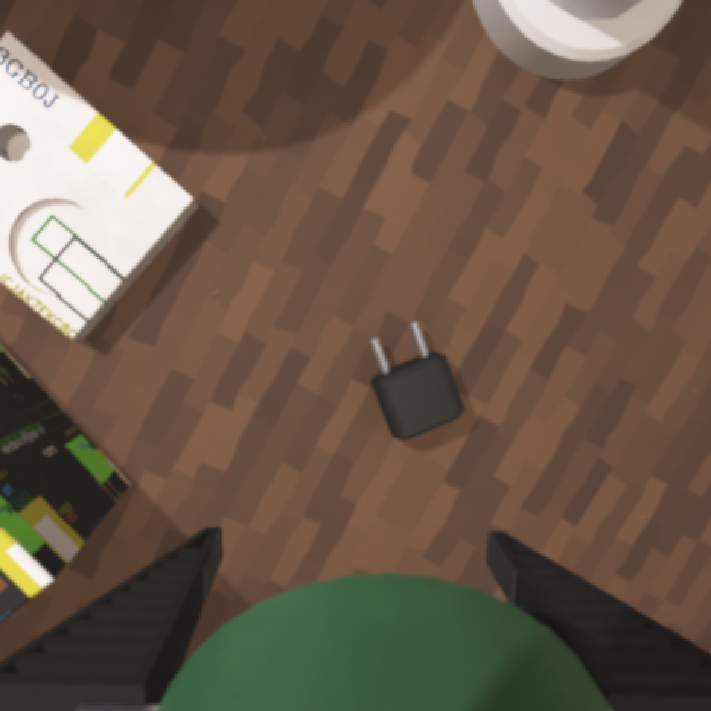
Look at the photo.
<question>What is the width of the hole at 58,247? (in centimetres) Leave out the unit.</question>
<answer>3.8</answer>
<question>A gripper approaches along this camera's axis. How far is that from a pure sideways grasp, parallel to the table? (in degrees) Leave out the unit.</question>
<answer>79</answer>
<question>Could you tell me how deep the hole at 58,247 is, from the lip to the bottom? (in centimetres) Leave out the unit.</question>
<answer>0.3</answer>
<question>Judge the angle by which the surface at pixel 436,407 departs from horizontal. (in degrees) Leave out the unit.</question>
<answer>0</answer>
